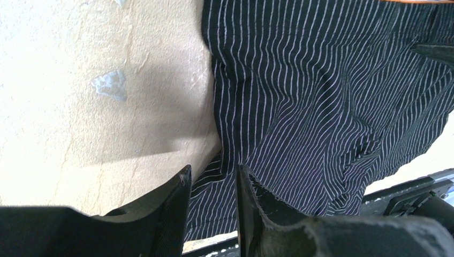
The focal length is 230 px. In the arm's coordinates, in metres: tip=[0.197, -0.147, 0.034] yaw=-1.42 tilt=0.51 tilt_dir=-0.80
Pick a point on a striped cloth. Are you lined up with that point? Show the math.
Striped cloth: pixel (334, 101)
Going straight down, the gripper lands at: (203, 146)
Offset right in the picture ≈ 0.108 m
Offset up in the picture ≈ 0.022 m
Picture right, in the arm's axes = (cos(yaw), sin(yaw)) = (cos(-1.42), sin(-1.42)) = (0.150, -0.989)
Picture up, in the arm's axes = (-sin(yaw), cos(yaw)) = (0.989, 0.150)
Move = offset right * picture right + offset up * picture up = 0.108 * (0.150, -0.989) + 0.022 * (0.989, 0.150) = (0.038, -0.104) m
Goal = tip + move = (0.197, -0.147) + (0.038, -0.104) = (0.235, -0.251) m
Length of the move = sqrt(0.038^2 + (-0.104)^2) = 0.111 m
Lined up (within 0.02 m)? 0.111 >= 0.02, so no
